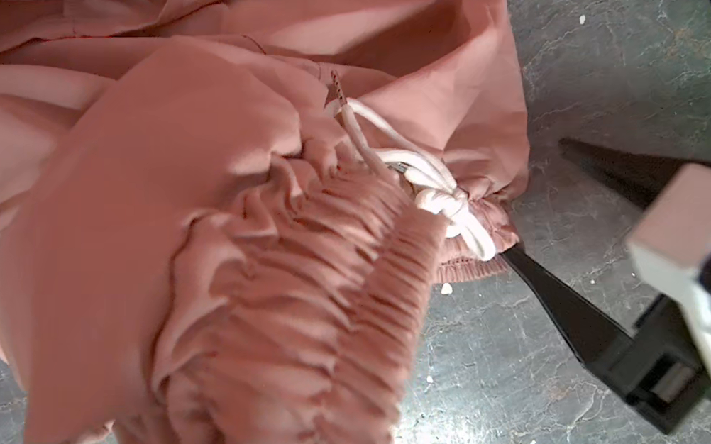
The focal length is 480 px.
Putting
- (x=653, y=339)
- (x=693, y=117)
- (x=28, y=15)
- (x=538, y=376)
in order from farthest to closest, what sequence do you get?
(x=693, y=117), (x=538, y=376), (x=28, y=15), (x=653, y=339)

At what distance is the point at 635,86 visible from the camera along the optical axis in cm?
44.3

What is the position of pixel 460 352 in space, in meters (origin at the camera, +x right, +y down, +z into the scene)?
(0.074, 0.090, 0.383)

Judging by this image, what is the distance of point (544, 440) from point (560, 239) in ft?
0.476

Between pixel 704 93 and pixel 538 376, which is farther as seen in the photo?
pixel 704 93

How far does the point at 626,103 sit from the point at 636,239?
327mm

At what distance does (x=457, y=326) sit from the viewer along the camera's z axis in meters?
0.383

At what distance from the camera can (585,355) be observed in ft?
0.744

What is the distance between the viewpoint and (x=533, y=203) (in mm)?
407

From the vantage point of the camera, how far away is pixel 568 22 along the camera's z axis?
1.388 ft

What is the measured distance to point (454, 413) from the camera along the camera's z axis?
1.246 ft

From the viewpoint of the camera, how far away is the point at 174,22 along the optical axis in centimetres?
30.1

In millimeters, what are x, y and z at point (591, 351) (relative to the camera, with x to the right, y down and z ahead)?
(97, 51, 226)

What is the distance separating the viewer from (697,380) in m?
0.213

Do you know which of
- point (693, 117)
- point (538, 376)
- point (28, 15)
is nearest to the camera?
point (28, 15)

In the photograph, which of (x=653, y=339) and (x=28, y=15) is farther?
(x=28, y=15)

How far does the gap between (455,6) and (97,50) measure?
0.784 ft

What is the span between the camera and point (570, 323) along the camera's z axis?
233 millimetres

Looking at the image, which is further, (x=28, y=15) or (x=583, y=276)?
(x=583, y=276)

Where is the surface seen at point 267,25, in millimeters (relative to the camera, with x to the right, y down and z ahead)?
(-60, -122, 305)

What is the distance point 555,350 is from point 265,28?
317mm

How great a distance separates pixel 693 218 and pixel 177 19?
290mm

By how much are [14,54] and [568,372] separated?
45.1 centimetres
